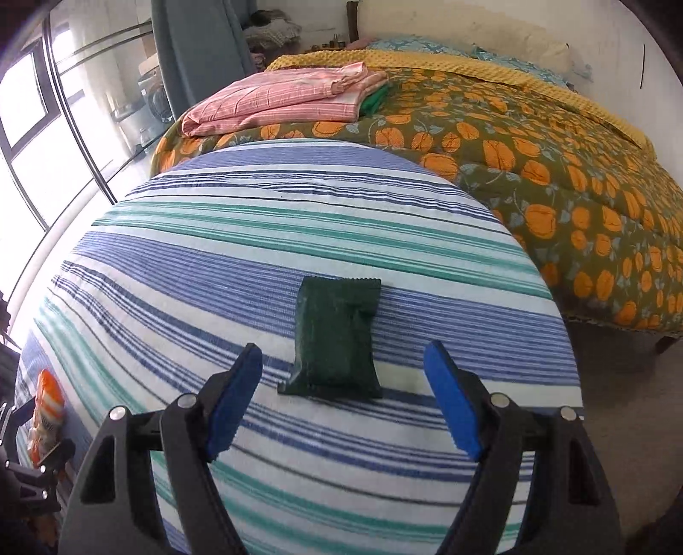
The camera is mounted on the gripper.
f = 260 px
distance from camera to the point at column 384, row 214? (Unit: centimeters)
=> Around 21.8cm.
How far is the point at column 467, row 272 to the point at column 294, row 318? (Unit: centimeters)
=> Around 12.5cm.
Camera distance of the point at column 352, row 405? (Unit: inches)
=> Around 5.1in.
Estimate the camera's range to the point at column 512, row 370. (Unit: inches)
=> Around 5.1in.
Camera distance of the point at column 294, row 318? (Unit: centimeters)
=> Around 16.5cm.
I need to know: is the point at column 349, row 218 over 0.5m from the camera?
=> No.
